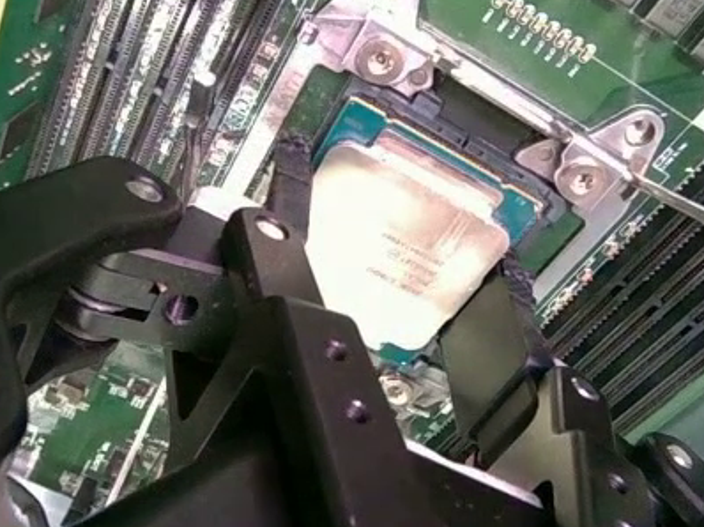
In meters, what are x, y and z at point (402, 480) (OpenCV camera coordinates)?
(0.005, 0.022, 0.071)

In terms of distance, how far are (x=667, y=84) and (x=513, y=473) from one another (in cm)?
7.9

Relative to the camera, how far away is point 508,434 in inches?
4.74

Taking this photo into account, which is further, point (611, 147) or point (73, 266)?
point (611, 147)

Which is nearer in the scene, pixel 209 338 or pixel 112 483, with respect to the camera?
pixel 209 338

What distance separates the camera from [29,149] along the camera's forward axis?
0.470ft

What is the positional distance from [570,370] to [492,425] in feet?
0.056

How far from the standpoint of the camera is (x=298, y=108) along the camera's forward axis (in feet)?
0.463

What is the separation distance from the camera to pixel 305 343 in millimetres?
82

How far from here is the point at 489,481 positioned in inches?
3.57

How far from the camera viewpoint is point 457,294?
0.153 m

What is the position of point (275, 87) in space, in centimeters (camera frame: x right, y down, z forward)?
(-1.5, -3.4, 13.9)

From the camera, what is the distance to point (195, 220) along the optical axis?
0.372ft

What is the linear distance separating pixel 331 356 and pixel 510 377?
54mm

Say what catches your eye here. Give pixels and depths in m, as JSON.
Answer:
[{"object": "cpu", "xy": [409, 234], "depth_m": 0.145}]

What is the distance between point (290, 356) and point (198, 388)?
0.032 metres

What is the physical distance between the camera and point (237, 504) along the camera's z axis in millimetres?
67

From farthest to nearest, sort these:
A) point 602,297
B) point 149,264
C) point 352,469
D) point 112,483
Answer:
point 112,483 > point 602,297 > point 149,264 > point 352,469
